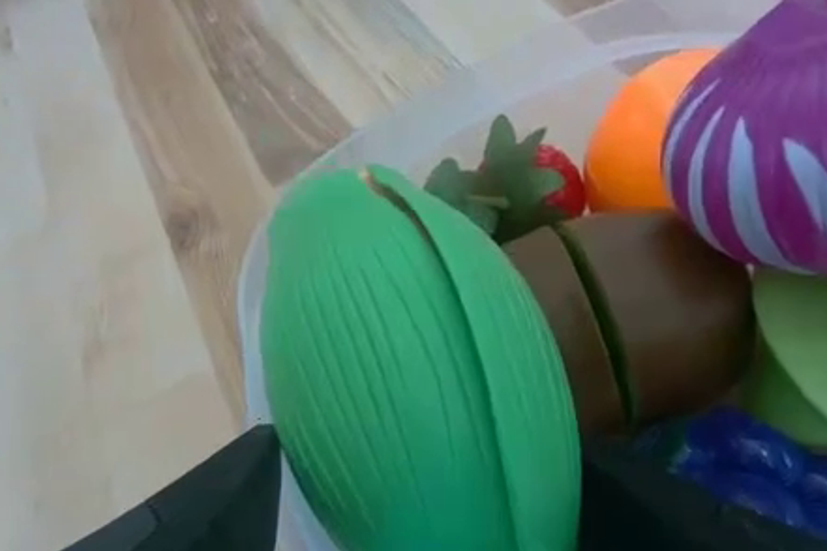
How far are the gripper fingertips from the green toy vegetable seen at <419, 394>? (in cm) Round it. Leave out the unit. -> 3
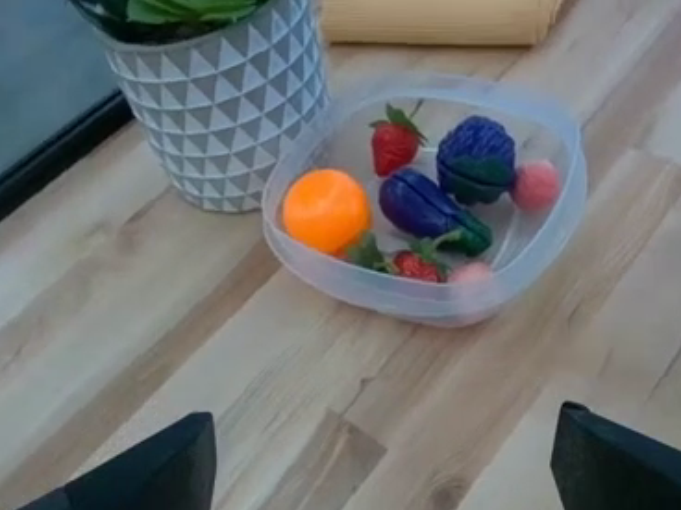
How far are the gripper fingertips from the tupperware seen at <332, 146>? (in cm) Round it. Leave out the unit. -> 32
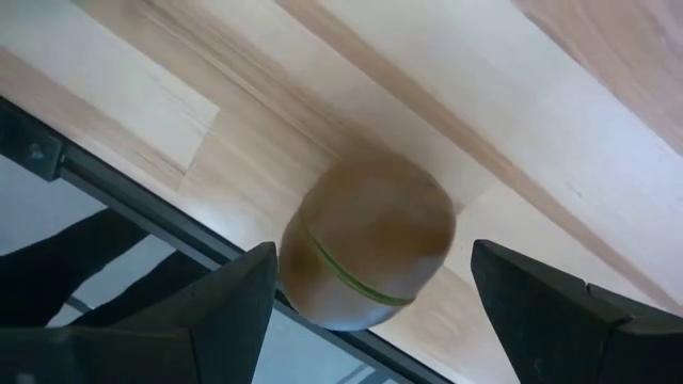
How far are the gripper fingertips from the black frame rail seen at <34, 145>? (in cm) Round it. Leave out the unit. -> 15
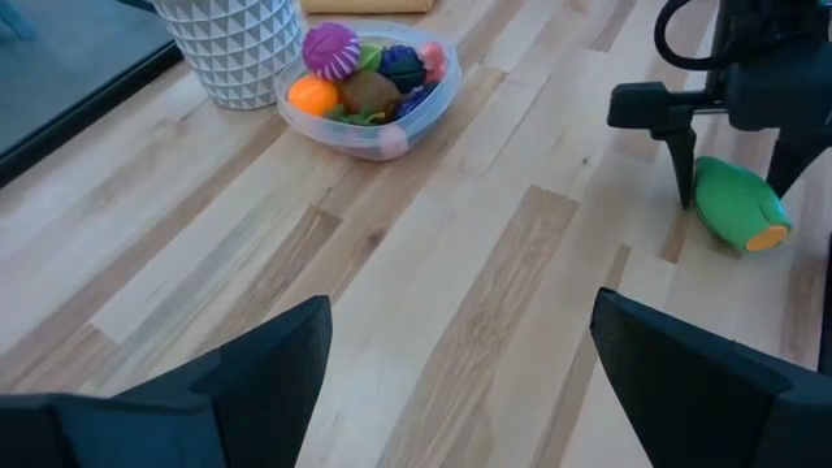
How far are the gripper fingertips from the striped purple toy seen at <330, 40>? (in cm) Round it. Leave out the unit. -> 36
